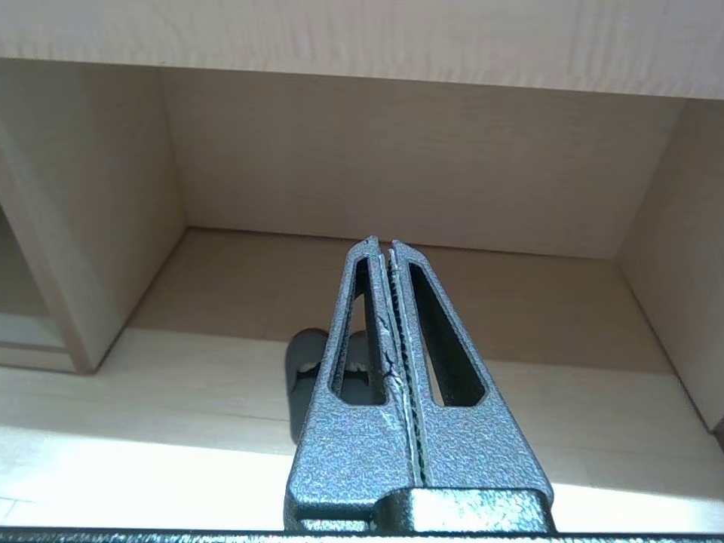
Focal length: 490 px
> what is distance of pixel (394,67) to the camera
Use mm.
545 millimeters
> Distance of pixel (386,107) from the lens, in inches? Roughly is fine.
43 inches
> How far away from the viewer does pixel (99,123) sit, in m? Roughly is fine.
0.87 meters
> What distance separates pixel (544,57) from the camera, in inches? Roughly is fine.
21 inches
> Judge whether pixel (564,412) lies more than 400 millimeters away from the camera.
yes
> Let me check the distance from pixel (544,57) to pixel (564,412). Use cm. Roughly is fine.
66 centimeters
